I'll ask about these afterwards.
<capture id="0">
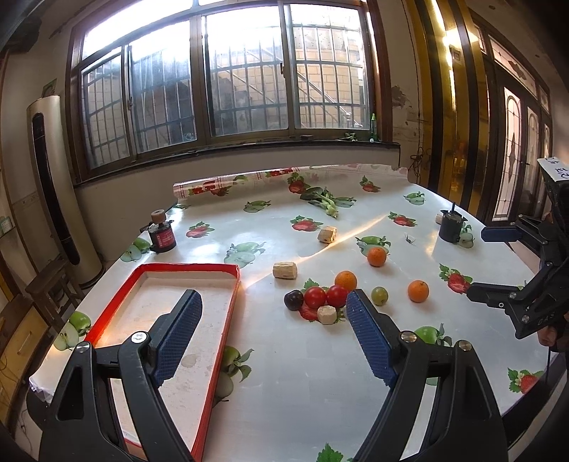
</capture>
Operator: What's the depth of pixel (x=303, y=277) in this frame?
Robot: 362 millimeters
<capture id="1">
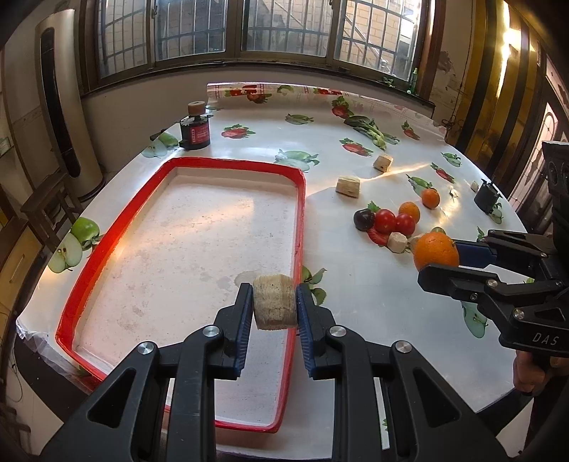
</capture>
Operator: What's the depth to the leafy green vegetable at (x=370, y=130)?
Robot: 504 millimeters
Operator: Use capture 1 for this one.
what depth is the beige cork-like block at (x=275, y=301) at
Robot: 106 millimeters
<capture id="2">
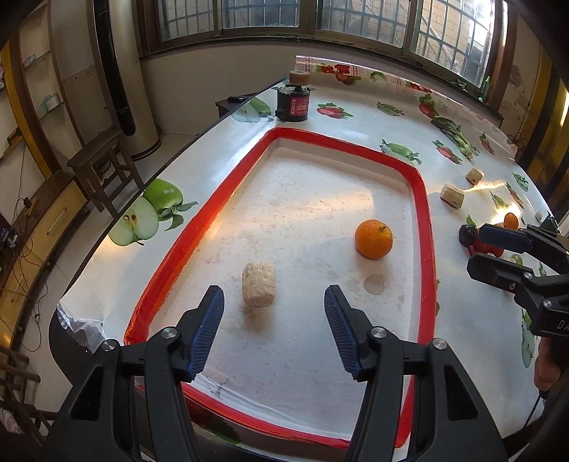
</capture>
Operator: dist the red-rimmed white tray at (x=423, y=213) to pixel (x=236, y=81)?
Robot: 1561 millimeters
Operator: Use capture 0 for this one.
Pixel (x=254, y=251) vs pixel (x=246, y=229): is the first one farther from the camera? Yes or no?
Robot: no
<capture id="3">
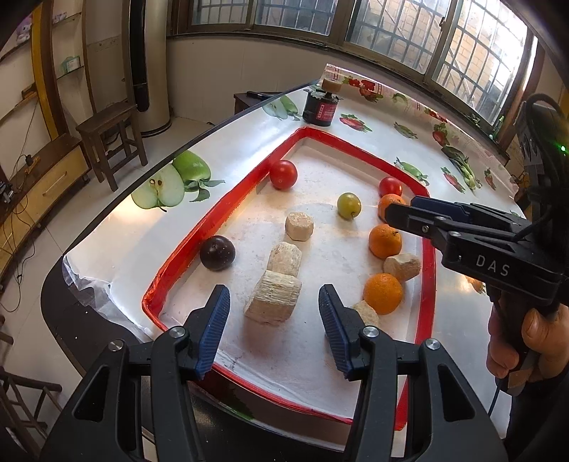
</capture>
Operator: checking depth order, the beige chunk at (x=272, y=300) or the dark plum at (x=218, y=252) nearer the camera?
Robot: the beige chunk
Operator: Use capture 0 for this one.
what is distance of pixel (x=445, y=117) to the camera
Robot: 974 millimeters
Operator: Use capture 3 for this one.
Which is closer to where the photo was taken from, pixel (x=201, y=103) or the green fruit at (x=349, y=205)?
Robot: the green fruit at (x=349, y=205)
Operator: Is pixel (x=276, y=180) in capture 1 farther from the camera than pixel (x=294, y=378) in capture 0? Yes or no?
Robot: yes
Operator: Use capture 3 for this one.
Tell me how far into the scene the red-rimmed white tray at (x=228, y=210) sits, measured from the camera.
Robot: 189 millimeters
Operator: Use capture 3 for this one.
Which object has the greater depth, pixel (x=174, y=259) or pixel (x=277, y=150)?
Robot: pixel (x=277, y=150)
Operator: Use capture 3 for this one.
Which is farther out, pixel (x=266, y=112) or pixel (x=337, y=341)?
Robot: pixel (x=266, y=112)
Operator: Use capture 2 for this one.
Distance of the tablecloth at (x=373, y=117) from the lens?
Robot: 393 millimeters
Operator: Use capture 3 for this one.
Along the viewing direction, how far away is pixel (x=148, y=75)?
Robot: 1149 millimeters
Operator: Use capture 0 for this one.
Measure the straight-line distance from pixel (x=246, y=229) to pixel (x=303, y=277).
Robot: 220 millimeters
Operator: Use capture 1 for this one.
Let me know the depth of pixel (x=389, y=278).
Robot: 218 millimeters
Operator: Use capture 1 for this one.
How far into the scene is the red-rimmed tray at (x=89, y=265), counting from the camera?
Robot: 164 millimeters
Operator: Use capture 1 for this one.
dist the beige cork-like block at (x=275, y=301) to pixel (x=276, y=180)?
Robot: 234 millimeters
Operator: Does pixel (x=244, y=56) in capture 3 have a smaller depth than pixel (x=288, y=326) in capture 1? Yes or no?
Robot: no
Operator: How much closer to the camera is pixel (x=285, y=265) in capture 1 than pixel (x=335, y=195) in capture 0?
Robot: 481 millimeters
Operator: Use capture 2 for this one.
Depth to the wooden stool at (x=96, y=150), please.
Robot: 924 millimeters
